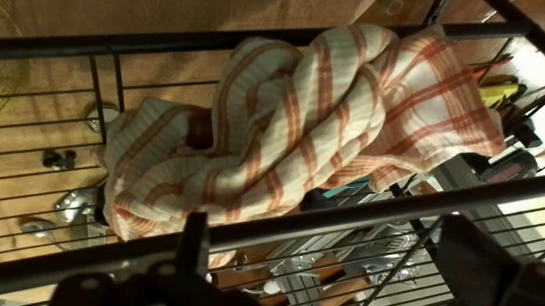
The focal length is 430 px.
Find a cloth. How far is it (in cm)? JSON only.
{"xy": [334, 114], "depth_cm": 27.4}
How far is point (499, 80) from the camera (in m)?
0.713
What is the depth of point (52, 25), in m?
0.429
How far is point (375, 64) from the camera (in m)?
0.296
